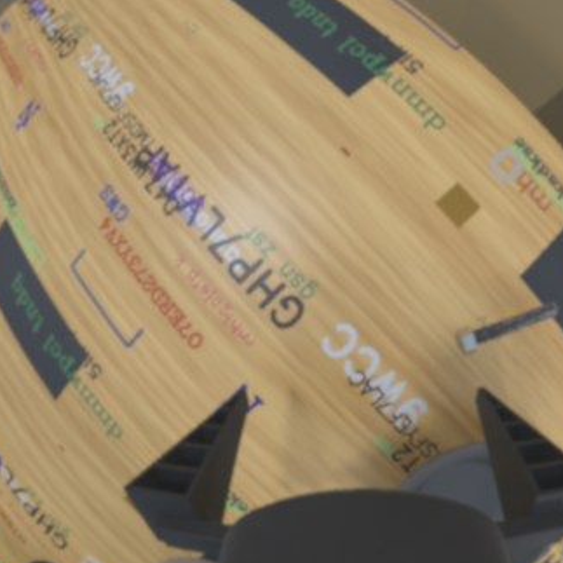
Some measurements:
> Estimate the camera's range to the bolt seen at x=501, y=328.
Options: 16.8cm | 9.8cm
16.8cm
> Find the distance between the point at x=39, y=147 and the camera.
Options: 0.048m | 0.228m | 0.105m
0.228m
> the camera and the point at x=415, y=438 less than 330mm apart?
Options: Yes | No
Yes
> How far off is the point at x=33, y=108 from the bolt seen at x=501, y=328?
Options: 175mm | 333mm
333mm
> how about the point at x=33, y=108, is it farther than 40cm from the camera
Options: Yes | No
No
